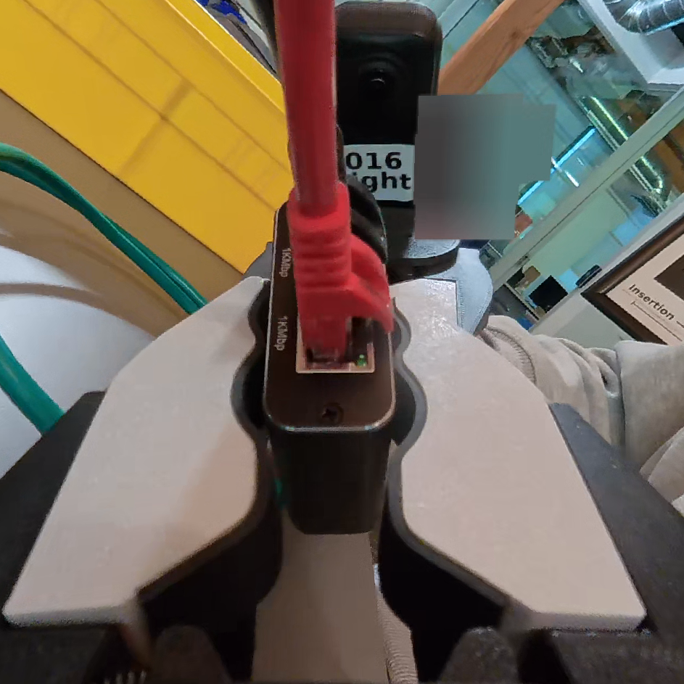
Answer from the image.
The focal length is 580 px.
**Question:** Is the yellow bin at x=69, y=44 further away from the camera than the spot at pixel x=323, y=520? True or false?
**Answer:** True.

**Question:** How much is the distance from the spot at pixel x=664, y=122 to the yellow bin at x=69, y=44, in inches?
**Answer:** 169.5 in.

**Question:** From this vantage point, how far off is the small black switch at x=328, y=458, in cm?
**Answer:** 9.6 cm.

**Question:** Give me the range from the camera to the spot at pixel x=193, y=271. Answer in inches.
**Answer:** 13.7 in.

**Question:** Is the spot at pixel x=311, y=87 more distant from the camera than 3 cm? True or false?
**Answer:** True.

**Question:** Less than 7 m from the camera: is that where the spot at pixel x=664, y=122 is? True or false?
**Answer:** True.

